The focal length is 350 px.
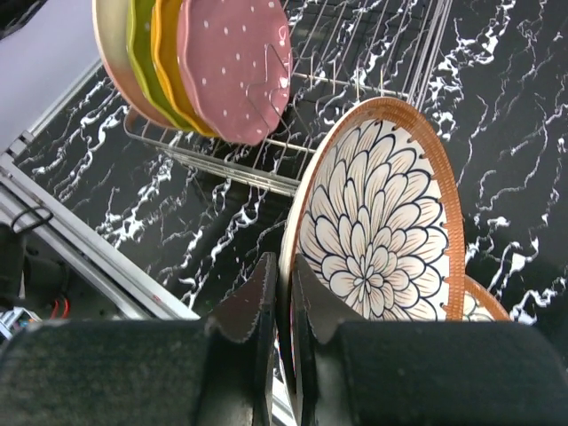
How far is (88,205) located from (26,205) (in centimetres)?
10.5

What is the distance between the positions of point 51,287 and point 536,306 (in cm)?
56.1

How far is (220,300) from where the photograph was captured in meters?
0.418

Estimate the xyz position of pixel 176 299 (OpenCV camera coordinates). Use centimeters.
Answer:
(-13.7, 10.2, 42.7)

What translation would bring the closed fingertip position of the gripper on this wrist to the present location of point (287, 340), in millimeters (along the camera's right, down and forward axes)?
(2, 22, -33)

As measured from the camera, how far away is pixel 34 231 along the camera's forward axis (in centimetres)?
49.2

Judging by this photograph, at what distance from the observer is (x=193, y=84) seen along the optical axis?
0.340 m

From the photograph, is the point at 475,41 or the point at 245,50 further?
the point at 475,41

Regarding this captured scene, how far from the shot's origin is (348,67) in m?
0.502

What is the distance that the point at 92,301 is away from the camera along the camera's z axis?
44.1 cm

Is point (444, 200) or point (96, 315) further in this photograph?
point (96, 315)

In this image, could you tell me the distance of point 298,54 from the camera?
0.524 metres

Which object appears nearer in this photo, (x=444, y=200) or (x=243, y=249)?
(x=444, y=200)

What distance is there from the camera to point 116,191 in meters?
0.494

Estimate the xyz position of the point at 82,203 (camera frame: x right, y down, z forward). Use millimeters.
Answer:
(-296, -19, 496)

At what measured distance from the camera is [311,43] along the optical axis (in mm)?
527

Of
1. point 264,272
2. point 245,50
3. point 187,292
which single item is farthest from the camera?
point 187,292

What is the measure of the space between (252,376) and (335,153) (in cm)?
12.3

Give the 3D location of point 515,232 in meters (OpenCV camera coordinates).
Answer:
(0.258, 0.017, 0.391)

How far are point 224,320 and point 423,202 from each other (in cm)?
17.8

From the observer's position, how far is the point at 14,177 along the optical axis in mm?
533

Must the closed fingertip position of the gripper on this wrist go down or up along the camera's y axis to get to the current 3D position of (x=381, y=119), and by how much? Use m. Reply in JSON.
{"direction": "up", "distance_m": 0.071}

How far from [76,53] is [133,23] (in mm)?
383

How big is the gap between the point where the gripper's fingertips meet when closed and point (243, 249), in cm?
29.1

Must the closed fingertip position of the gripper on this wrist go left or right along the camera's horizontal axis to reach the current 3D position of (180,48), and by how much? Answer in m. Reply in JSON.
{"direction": "left", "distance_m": 0.101}

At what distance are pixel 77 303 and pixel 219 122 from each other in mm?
299

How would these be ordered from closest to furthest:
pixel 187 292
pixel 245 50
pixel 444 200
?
pixel 444 200
pixel 245 50
pixel 187 292
